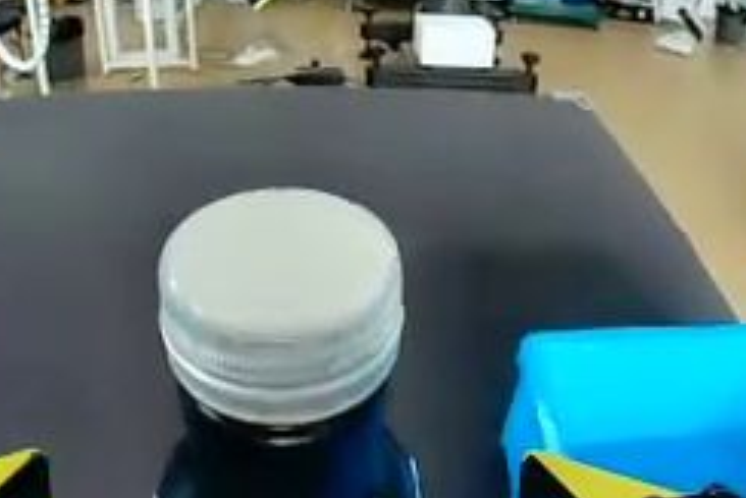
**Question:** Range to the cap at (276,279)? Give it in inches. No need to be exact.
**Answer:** 4 in

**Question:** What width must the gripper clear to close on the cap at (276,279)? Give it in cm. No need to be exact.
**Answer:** 4 cm

